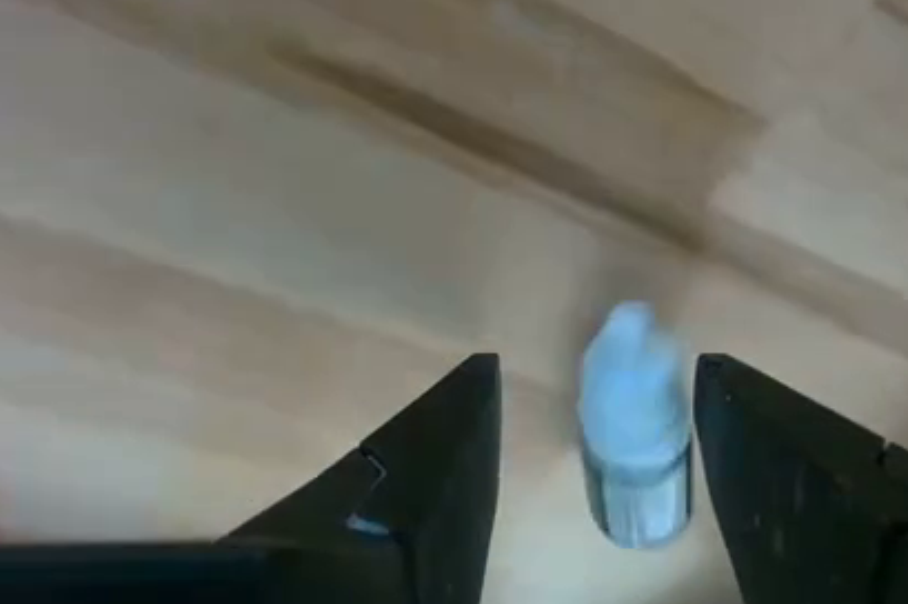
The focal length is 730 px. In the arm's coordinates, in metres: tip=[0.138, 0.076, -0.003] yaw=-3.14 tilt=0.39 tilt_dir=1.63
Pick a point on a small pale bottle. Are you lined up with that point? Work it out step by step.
Small pale bottle: at (631, 427)
Where the gripper would land: (610, 358)
Offset right in the picture ≈ 0.003 m
Offset up in the picture ≈ -0.010 m
Picture right, in the arm's axes = (cos(yaw), sin(yaw)) = (cos(-3.14), sin(-3.14)) = (-1.000, -0.002)
Picture up, in the arm's axes = (-sin(yaw), cos(yaw)) = (0.002, -1.000)
Move = offset right × picture right + offset up × picture up = 0.003 × (-1.000, -0.002) + (-0.010) × (0.002, -1.000) = (-0.003, 0.010) m
Goal = tip + move = (0.138, 0.076) + (-0.003, 0.010) = (0.135, 0.086) m
Length of the move = √((-0.003)² + 0.010²) = 0.010 m
Lined up (within 0.02 m)? 0.010 < 0.02, so yes
